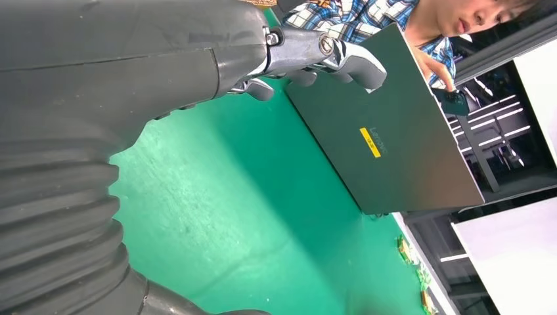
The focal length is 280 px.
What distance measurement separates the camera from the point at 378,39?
0.377m

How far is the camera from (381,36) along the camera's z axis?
370 millimetres
